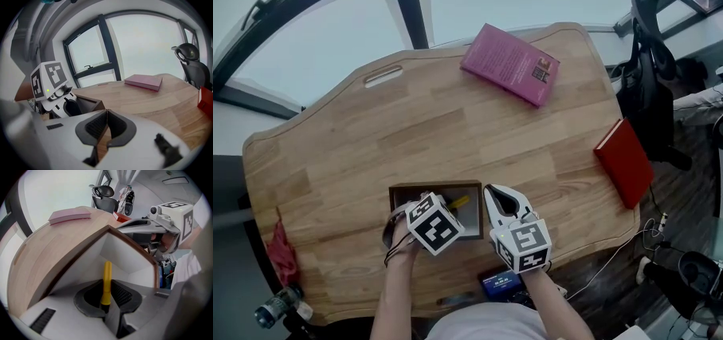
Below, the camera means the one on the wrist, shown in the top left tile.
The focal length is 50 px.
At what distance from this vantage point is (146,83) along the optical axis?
23.4cm

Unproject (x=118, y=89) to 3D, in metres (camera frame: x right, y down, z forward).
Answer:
(0.076, 0.030, 0.327)

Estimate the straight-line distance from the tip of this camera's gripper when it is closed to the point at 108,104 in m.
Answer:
0.125

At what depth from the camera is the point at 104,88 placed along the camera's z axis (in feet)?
1.316

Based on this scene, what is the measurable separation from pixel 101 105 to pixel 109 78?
2.630 feet

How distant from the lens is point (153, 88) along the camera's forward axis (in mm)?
205

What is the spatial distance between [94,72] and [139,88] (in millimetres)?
782

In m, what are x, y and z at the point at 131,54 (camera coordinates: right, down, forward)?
(0.361, -0.468, 0.653)

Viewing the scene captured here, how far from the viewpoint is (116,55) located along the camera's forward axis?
65.1 cm

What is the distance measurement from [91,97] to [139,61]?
0.828m

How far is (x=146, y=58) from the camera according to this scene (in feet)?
2.009

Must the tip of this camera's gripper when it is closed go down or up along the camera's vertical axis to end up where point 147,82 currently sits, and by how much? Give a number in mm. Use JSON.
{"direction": "up", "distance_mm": 67}

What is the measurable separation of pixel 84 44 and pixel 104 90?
933 mm

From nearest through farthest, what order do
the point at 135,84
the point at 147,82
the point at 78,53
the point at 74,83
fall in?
the point at 147,82
the point at 135,84
the point at 78,53
the point at 74,83

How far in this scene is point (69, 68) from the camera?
890 millimetres

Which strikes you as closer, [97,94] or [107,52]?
[97,94]

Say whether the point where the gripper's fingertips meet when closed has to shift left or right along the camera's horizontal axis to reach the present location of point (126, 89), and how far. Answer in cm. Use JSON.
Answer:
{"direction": "right", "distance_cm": 12.8}

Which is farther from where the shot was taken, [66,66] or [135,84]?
[66,66]

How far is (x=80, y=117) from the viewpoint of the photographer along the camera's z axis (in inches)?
2.37

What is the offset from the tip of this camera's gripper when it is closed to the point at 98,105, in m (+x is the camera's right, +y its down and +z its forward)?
(-0.013, -0.010, -0.005)

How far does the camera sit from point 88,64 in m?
0.880

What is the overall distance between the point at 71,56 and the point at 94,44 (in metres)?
0.581

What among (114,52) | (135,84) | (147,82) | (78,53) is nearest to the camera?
(147,82)

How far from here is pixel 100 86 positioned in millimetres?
474

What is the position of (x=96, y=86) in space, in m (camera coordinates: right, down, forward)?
(-0.118, 0.019, 0.506)

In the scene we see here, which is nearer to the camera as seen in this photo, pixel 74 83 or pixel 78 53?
pixel 78 53

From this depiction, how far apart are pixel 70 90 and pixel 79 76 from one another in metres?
1.000
